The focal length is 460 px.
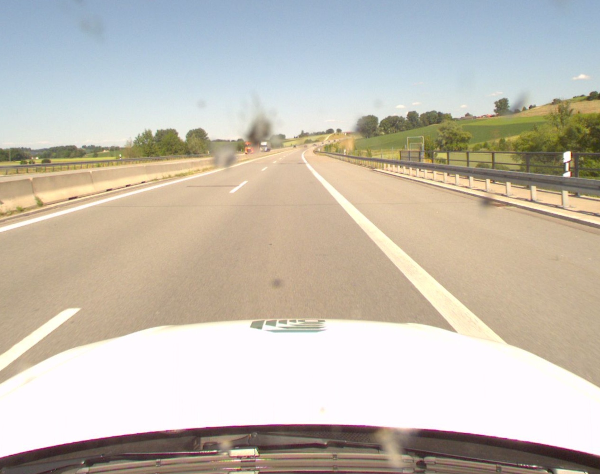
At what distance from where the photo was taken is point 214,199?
14.3 m

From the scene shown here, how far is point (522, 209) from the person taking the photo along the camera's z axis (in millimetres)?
11051

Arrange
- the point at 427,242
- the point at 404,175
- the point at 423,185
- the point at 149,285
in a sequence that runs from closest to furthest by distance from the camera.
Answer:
the point at 149,285, the point at 427,242, the point at 423,185, the point at 404,175

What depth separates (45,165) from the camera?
3780 centimetres

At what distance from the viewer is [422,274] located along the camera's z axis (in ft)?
18.8

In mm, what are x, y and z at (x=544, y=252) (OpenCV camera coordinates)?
(3421, 175, 6770)

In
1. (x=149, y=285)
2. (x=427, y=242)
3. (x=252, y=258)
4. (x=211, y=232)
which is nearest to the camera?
(x=149, y=285)

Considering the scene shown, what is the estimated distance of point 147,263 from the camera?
20.8ft

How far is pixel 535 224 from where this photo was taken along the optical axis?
9069 millimetres

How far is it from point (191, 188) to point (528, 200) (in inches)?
481

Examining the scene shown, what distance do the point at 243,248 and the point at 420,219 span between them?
4313 mm

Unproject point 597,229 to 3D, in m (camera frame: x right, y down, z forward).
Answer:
(5.25, -0.19, 8.47)

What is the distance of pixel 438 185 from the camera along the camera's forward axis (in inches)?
688

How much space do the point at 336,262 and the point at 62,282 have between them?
11.0 feet

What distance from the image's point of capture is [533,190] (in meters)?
13.7

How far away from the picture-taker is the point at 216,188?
1797cm

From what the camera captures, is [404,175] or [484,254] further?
[404,175]

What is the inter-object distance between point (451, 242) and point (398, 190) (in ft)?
30.1

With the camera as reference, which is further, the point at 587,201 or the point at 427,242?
the point at 587,201

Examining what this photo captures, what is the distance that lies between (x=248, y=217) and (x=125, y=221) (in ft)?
8.81

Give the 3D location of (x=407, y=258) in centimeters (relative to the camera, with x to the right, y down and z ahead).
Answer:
(146, 25, 654)

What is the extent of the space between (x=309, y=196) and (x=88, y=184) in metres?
7.65
